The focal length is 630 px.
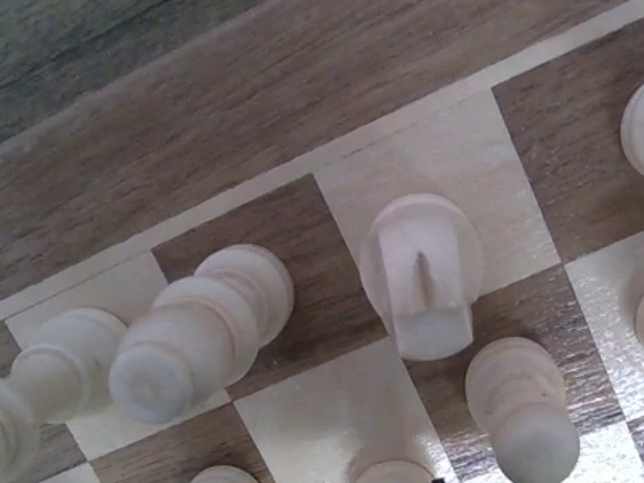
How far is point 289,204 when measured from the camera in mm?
104

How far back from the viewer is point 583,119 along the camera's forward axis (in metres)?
0.095

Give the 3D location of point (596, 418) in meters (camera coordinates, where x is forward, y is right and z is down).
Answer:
(0.101, 0.047, 0.030)

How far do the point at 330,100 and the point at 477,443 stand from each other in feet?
0.206

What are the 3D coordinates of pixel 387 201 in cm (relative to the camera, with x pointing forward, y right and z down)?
(10.2, 1.1, -0.6)

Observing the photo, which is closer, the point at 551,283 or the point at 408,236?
the point at 408,236

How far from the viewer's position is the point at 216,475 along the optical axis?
0.361 feet

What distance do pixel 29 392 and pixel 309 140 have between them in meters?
0.054

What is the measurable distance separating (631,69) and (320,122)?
0.048 m

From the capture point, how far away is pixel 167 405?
67 millimetres

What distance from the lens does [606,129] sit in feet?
0.310

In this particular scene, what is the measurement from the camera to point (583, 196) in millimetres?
96

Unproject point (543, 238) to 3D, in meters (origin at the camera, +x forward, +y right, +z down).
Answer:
(0.099, 0.036, -0.001)

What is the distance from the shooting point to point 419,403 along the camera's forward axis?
10.6cm

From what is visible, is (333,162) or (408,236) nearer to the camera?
(408,236)

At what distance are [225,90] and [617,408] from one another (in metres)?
0.083

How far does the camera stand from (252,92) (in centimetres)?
10.2

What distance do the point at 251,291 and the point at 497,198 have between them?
0.041 m

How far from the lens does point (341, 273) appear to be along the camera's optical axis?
105 mm

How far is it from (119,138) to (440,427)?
2.84 inches

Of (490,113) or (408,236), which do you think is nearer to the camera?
(408,236)
